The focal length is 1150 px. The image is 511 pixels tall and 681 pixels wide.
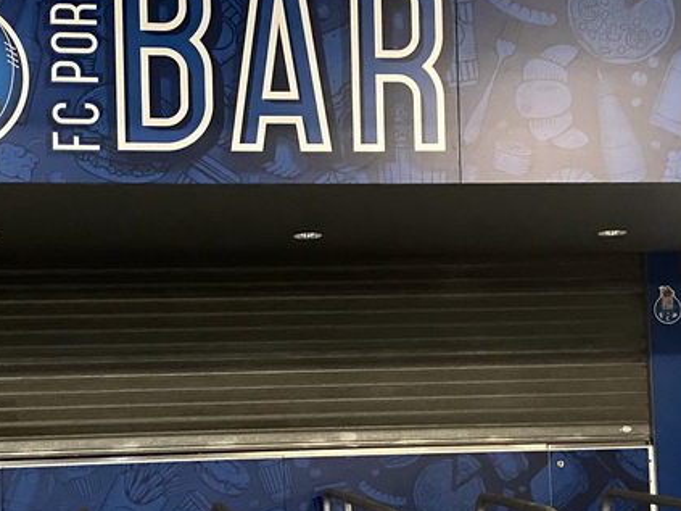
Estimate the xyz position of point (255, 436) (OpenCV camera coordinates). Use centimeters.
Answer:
(-45, 96, 602)

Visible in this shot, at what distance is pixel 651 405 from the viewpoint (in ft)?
21.0

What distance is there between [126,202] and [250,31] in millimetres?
803

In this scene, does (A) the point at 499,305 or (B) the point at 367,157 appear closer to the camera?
(B) the point at 367,157

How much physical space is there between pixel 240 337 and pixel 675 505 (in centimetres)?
243

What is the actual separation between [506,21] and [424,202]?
2.46 ft

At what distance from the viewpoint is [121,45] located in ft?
13.6

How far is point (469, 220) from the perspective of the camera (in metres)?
5.14

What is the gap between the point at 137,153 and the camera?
13.6 feet

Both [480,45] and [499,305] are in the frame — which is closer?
[480,45]

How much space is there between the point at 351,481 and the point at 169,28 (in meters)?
2.80

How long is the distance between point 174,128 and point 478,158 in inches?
44.8

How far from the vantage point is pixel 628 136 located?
14.7 feet

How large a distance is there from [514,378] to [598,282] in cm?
72

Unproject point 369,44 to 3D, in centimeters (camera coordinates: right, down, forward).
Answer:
(10, -77, 433)

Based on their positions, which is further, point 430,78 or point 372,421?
point 372,421

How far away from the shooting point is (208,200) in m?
4.45

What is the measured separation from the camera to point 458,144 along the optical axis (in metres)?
4.36

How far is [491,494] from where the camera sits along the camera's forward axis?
5.82 meters

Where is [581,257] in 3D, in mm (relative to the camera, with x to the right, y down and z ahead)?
(1335, 15, 6484)

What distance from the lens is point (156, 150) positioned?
415cm
